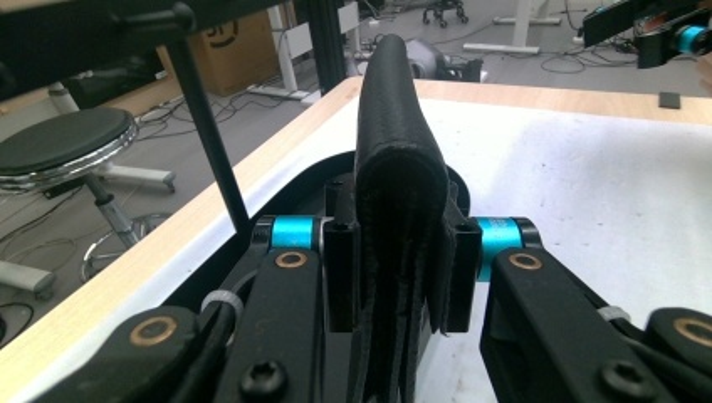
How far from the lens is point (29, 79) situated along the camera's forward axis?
12.4 cm

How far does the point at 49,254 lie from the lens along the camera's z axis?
51.24 inches

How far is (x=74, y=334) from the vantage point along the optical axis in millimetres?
270

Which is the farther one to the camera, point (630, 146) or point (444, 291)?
point (630, 146)

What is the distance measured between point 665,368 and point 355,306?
57 mm

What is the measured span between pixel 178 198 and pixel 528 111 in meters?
1.401

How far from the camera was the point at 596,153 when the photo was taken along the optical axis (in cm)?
35.1

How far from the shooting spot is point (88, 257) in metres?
1.066

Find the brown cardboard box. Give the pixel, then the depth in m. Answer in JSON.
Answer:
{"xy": [239, 46], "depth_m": 2.250}

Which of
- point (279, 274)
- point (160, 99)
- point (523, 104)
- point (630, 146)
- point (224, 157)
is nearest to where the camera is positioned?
point (279, 274)

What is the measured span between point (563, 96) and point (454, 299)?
0.511 meters

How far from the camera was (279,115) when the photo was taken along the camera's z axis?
6.688ft

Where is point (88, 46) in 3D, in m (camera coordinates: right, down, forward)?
(-0.102, -0.059, 0.138)

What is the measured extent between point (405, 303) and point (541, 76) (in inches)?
93.77

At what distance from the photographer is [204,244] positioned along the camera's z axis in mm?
331

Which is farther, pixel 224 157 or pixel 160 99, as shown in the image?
pixel 160 99

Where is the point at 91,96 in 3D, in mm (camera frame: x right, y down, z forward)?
(-1510, -595, 2071)

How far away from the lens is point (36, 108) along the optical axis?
132.8 cm
